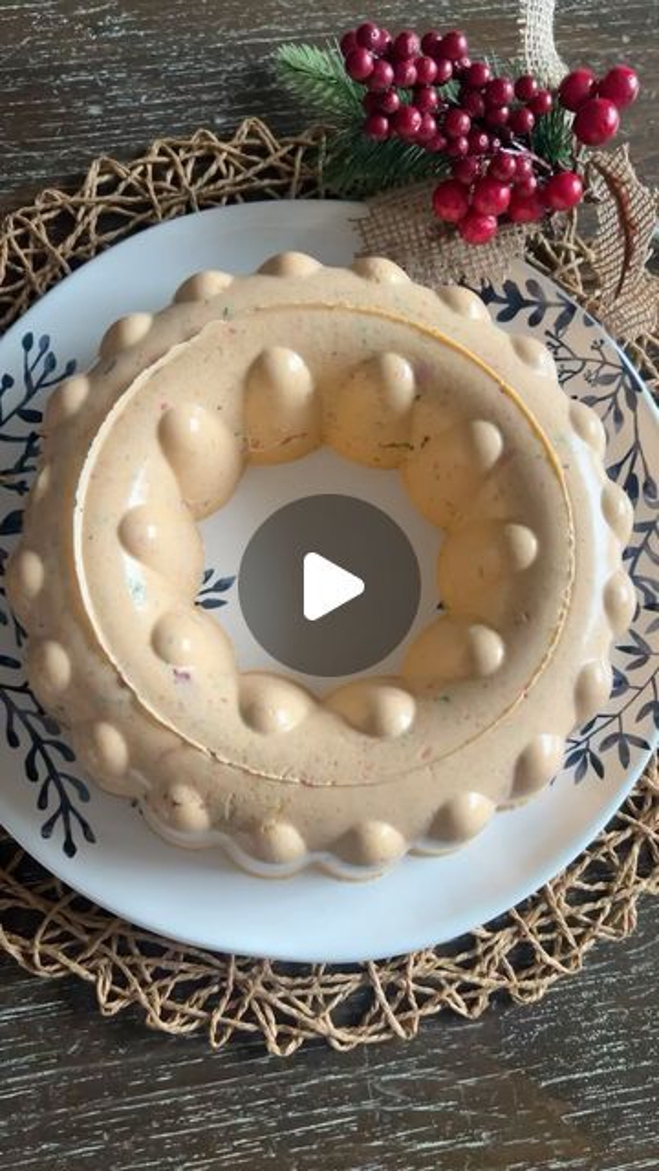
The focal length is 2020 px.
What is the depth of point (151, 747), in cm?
71.8
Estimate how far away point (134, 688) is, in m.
0.714
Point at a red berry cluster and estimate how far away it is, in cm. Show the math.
Position in the image: (476, 123)
Edge pixels: (345, 61), (579, 178)
Span in pixels = √((579 - 345)² + (178 - 61)²) = 262 px
Real span ≈ 10.0 cm
Depth = focal length × real span / span in pixels = 2020 × 10.0 / 262 = 77.1 cm
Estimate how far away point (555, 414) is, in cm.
75.1
